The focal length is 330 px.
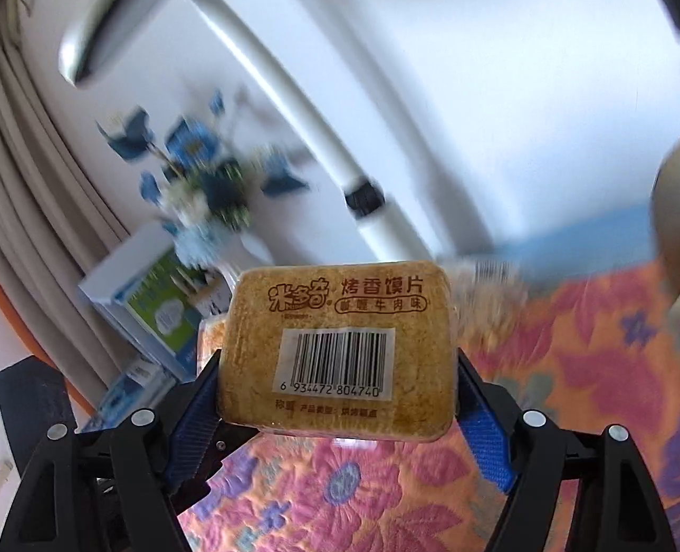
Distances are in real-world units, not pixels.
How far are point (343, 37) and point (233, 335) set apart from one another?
0.955ft

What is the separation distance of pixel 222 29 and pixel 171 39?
0.209 meters

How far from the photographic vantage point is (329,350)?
0.088 metres

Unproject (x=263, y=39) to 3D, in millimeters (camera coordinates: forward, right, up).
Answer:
(281, -83, 257)

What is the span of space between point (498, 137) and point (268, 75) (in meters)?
0.211

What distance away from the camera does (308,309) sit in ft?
0.318

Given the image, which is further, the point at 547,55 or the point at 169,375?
the point at 169,375

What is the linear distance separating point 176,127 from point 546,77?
48.9 centimetres

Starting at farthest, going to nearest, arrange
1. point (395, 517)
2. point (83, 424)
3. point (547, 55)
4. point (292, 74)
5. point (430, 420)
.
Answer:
point (83, 424)
point (292, 74)
point (547, 55)
point (395, 517)
point (430, 420)

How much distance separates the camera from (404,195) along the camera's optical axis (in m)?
0.341

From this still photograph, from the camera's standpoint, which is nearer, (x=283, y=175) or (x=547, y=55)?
(x=547, y=55)

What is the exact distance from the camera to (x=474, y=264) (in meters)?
0.211

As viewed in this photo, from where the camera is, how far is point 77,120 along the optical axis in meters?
0.562

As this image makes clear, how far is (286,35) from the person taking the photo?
26.9 cm

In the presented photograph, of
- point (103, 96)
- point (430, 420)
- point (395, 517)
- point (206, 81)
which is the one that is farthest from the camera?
point (103, 96)

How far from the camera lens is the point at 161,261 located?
1.817 feet

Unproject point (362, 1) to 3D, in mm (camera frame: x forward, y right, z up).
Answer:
(218, 21, 248)

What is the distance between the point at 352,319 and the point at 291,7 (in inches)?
12.77

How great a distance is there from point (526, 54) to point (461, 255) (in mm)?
230

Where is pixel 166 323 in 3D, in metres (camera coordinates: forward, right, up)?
(0.573, -0.339, -0.095)

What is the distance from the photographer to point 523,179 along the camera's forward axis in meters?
0.265

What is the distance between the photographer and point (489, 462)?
0.067 meters
